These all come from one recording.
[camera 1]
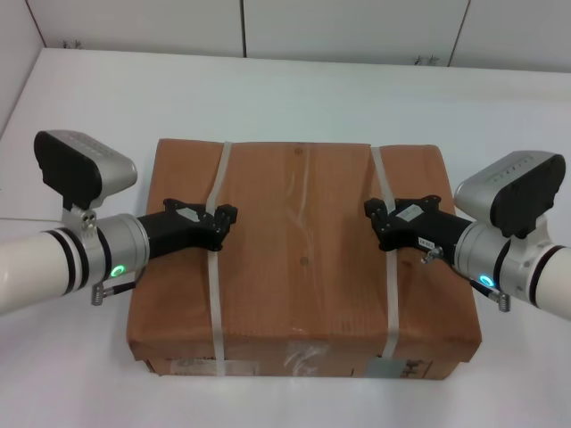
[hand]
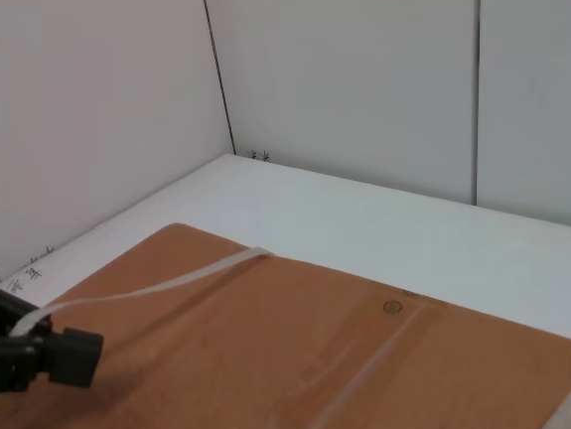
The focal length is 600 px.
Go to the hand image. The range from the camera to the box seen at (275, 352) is 21.1 in.
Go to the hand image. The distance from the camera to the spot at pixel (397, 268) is 24.3 in.
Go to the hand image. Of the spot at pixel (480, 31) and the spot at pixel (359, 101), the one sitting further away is the spot at pixel (359, 101).
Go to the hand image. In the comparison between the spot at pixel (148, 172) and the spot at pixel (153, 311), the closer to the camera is the spot at pixel (153, 311).
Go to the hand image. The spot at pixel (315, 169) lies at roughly 34.1 in from the camera.
